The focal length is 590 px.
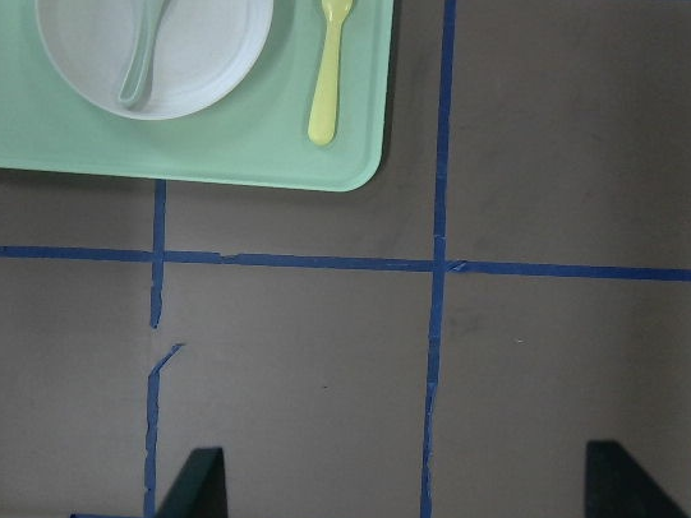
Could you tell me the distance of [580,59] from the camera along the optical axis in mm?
493

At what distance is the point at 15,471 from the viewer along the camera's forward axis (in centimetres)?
54.4

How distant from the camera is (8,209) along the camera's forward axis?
52.6cm

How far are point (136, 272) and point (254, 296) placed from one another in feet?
0.350

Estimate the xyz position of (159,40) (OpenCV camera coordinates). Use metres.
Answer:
(-0.160, -0.188, 0.507)

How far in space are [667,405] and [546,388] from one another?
10.6cm

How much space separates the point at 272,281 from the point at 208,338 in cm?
7.6

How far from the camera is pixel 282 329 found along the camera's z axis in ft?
1.714

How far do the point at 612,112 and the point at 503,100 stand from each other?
0.092 m

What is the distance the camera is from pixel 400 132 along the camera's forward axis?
1.656 feet

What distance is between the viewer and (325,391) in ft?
1.721

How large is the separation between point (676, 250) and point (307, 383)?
1.109 feet

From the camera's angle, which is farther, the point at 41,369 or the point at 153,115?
the point at 41,369

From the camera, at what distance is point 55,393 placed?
0.537 metres

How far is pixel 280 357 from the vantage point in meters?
0.524

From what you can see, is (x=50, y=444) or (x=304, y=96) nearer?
(x=304, y=96)

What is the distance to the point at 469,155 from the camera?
50.3cm

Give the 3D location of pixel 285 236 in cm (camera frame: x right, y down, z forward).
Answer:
(-5.2, -1.9, 51.6)

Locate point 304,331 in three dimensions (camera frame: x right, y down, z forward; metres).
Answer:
(-0.036, 0.063, 0.522)

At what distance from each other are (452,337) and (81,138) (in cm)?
36.6
